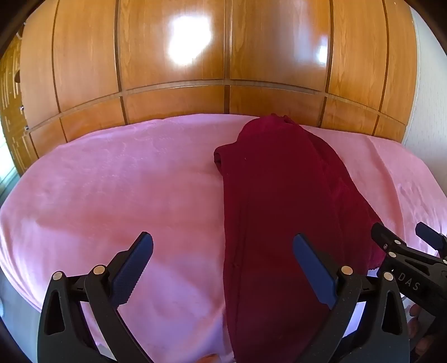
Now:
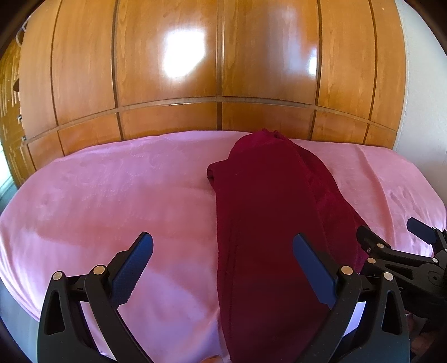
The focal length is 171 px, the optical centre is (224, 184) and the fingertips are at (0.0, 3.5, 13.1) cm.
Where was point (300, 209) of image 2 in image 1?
[310, 199]
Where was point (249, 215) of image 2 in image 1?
[257, 203]
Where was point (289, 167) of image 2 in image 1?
[299, 155]
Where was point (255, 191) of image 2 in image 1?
[264, 178]
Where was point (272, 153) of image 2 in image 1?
[282, 139]
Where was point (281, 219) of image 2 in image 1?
[290, 208]
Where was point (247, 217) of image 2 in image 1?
[256, 205]
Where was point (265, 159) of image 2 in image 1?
[274, 145]
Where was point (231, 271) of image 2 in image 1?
[239, 264]
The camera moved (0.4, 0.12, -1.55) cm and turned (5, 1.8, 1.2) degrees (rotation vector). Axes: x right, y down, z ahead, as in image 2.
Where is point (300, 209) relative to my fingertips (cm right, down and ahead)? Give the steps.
Same point in image 1: (310, 199)
Lens distortion: small
Without the rotation = (310, 199) rotated by (-5, -1.8, -1.2) degrees = (305, 212)
Disparity in x = 305 - 300 = 5 px, too small to triangulate
Depth ≈ 19.6 cm
Right of the camera ≈ 9.4 cm
Down from the camera ≈ 3.1 cm
Offset = (right, down, depth) - fingertips = (9.4, 3.1, 19.6) - (0.0, 3.5, 13.1) = (9.4, -0.4, 6.5) cm
Is that point where the fingertips would close? no
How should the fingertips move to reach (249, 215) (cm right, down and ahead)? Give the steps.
Same point in image 1: (257, 203)
Lens distortion: small
Without the rotation = (257, 203) rotated by (-5, -1.8, -1.2) degrees = (252, 217)
Disparity in x = 252 - 249 = 3 px, too small to triangulate
Depth ≈ 20.8 cm
Right of the camera = (x - centre x) · depth / focal length = (249 - 224) · 20.8 / 171 = 3.0 cm
Down from the camera = (y - centre y) · depth / focal length = (215 - 184) · 20.8 / 171 = 3.8 cm
Offset = (right, down, depth) - fingertips = (3.0, 3.8, 20.8) - (0.0, 3.5, 13.1) = (3.0, 0.3, 7.7) cm
Is that point where the fingertips would close? no
